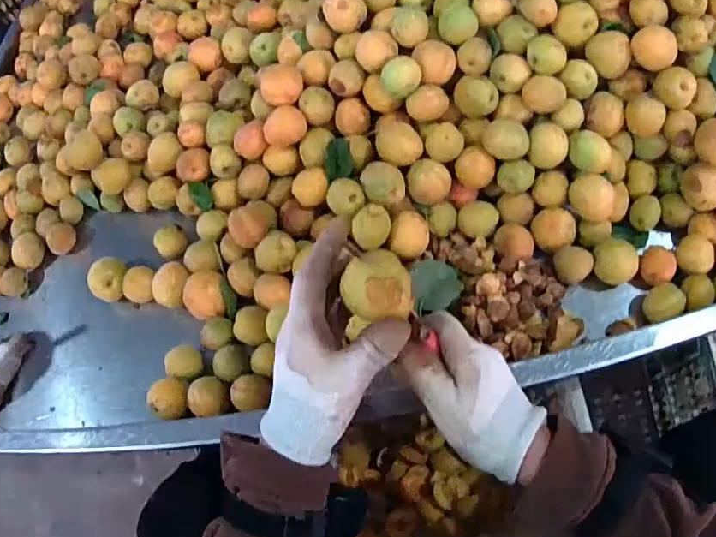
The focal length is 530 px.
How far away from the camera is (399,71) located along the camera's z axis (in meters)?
0.51

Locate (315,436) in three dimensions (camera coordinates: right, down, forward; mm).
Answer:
(-30, 112, 340)

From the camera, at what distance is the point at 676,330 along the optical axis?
0.44m

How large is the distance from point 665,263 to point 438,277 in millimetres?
243

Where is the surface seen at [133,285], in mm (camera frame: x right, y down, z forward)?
(-257, 22, 564)

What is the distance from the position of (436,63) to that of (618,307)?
1.058 feet

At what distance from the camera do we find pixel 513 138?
0.49 meters

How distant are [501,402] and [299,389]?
13.2cm

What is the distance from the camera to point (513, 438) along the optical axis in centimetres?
31.9

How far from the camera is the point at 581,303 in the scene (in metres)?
0.52

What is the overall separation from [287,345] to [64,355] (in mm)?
407

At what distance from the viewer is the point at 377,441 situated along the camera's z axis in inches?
32.60

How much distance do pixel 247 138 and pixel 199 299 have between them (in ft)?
0.62

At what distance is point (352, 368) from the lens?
33.4cm

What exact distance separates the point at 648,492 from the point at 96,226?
2.270 ft

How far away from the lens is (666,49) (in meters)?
0.45

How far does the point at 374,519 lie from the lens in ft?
2.35

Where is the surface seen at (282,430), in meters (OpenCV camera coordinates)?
(-0.052, 0.110, 0.343)
